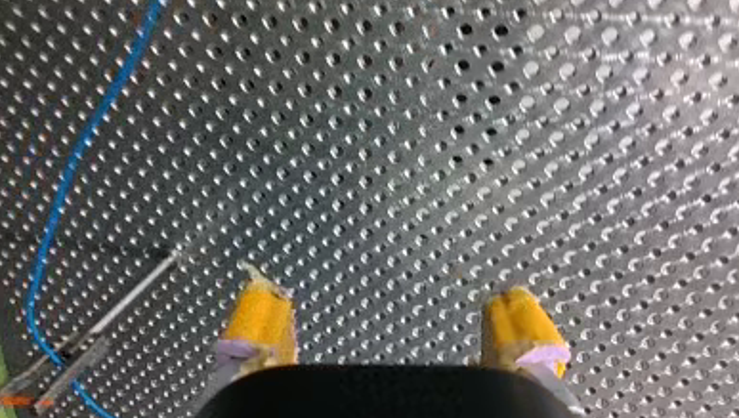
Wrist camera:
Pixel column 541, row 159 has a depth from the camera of 0.358 meters.
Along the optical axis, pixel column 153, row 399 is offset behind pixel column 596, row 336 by 0.140 meters.
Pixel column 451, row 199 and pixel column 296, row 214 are 0.114 meters apart.
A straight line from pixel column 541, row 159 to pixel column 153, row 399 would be 0.419 meters long.
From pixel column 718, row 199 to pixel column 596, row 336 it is 0.124 meters.
